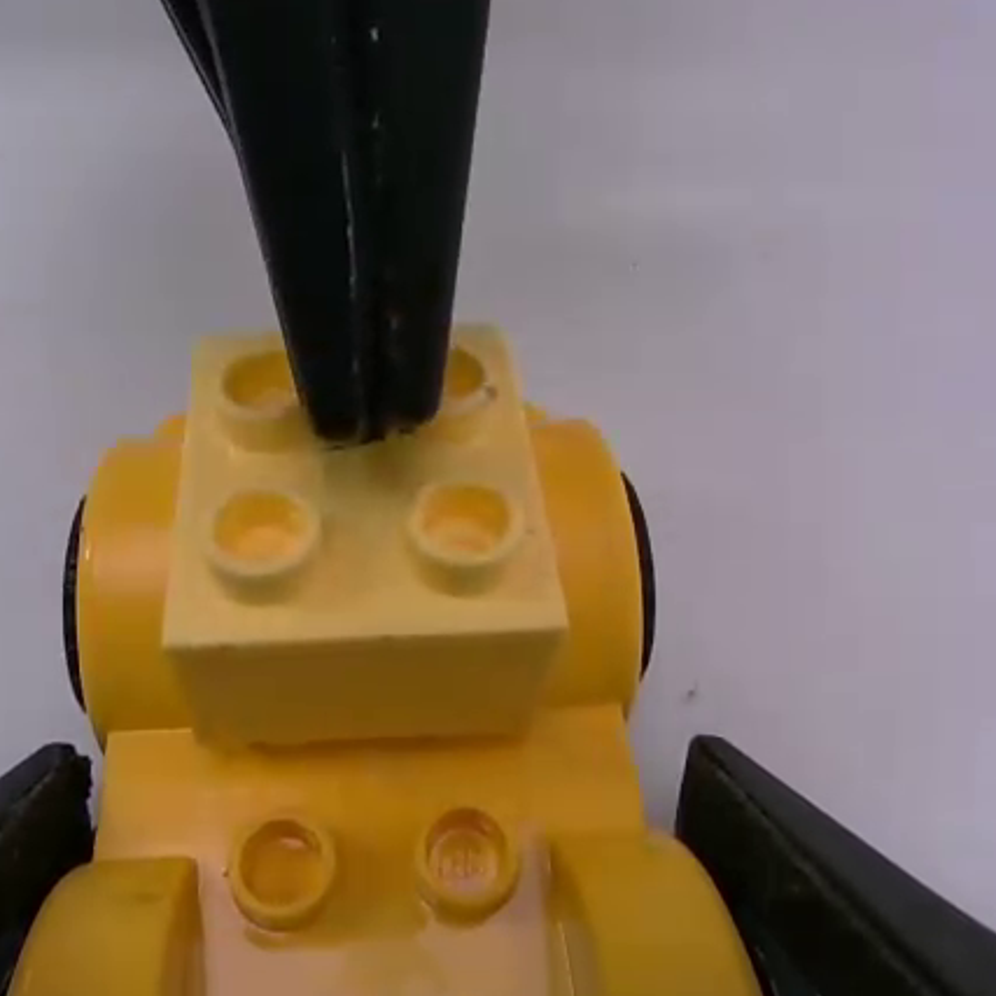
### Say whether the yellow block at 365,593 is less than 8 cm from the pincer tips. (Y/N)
Y.

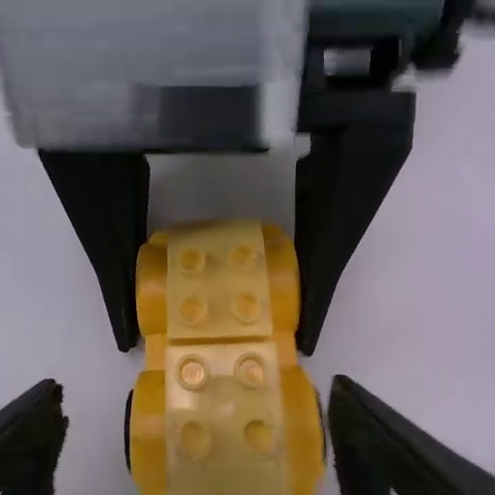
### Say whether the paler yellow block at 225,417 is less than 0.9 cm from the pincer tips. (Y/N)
N.

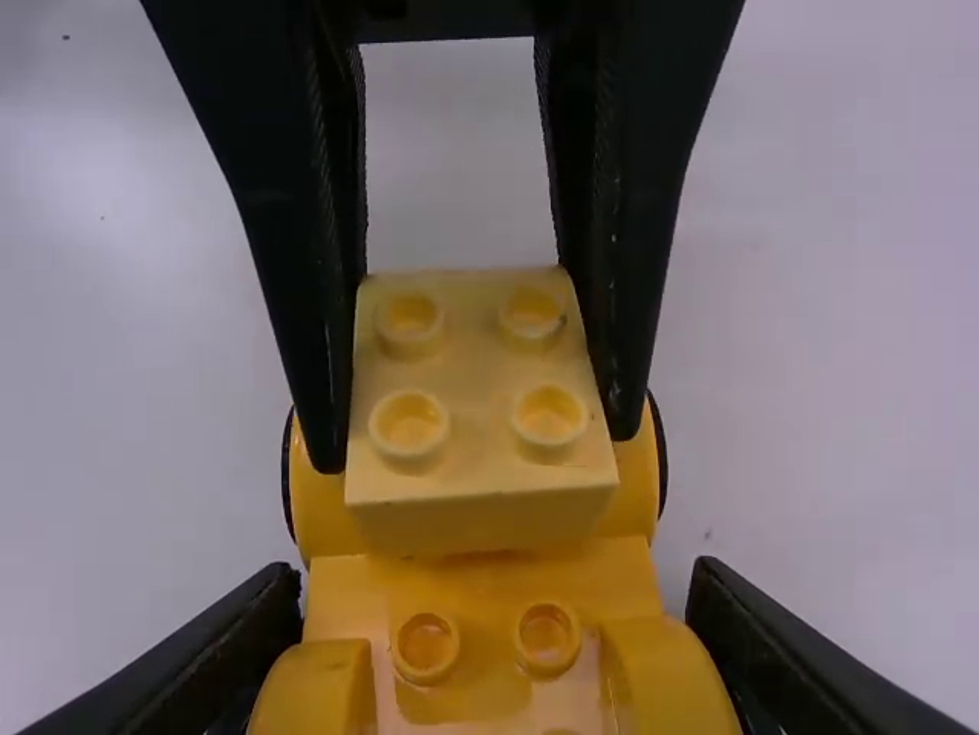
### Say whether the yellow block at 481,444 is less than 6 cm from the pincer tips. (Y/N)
Y.

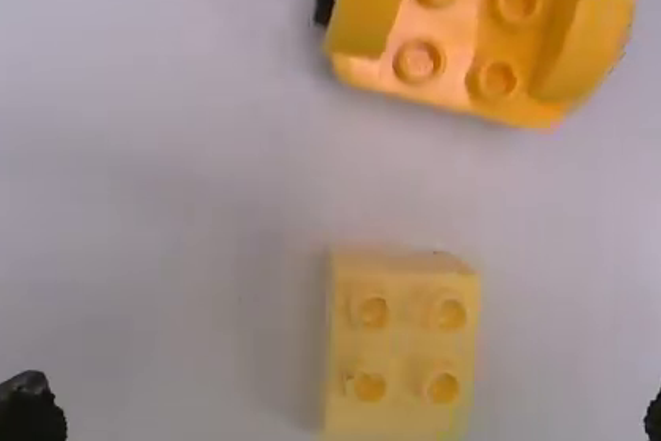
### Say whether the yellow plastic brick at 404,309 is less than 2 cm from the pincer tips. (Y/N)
N.

